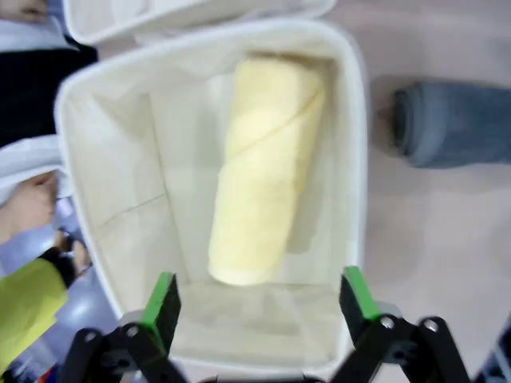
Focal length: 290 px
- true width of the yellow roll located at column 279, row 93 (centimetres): 7
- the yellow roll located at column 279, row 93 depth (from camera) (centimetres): 21
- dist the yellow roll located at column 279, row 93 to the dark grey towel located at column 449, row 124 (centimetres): 14
